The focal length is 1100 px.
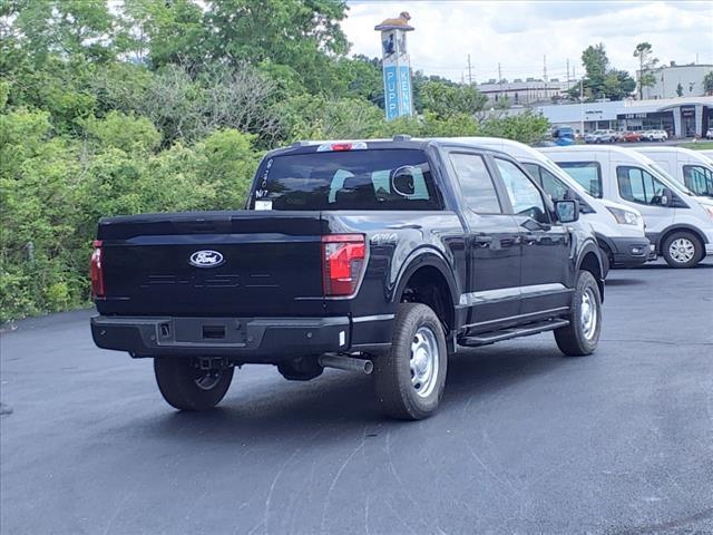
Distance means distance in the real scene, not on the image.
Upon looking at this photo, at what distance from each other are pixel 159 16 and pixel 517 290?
37.8m

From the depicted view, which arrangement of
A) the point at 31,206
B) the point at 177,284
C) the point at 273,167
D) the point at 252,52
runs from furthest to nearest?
the point at 252,52 → the point at 31,206 → the point at 273,167 → the point at 177,284

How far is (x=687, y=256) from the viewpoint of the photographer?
20.6 meters

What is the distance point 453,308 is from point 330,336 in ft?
5.10

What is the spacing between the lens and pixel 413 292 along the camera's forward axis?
810cm

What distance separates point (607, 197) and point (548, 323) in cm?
1110

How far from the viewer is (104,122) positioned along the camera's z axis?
23812 mm

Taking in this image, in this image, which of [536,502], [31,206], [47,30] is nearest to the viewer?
[536,502]

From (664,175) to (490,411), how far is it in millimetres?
13828

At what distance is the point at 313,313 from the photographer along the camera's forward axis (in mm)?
6992

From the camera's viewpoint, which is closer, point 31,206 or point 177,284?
point 177,284

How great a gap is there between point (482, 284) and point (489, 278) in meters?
0.13

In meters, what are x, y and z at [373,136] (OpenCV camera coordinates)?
(0.46, -3.49, 29.22)

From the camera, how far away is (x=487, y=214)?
8898 mm

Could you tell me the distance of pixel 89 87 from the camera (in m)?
31.2

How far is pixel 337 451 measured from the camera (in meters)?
7.02

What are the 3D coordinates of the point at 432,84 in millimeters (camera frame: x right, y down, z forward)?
(2636, -6331, 37875)

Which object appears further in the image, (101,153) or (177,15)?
(177,15)

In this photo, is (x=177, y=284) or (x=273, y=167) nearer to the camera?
(x=177, y=284)

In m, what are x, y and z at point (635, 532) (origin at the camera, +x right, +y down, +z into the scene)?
(1.32, 1.25, 5.18)

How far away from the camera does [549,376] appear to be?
9414 millimetres

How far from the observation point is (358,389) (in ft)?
30.3

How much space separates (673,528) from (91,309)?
13270 mm
